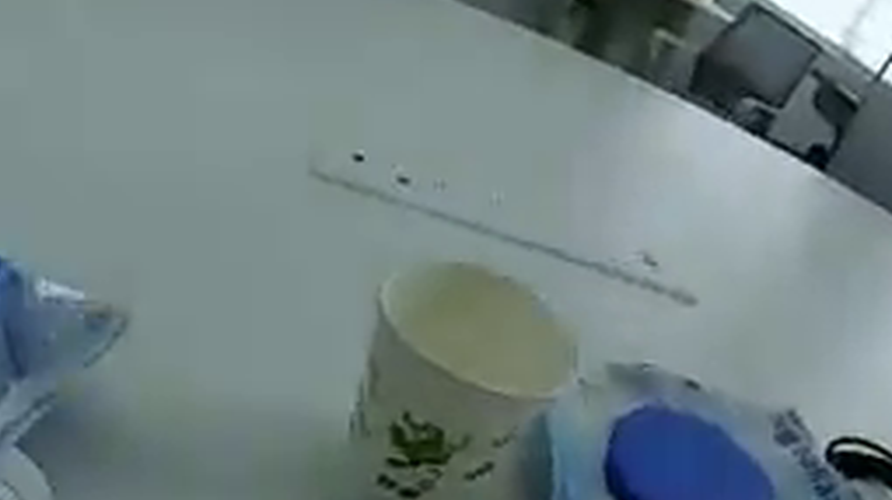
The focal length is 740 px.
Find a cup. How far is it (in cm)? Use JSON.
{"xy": [446, 389], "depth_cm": 22.7}
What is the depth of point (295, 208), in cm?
39.8
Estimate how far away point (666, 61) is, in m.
3.08
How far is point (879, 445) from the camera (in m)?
0.46
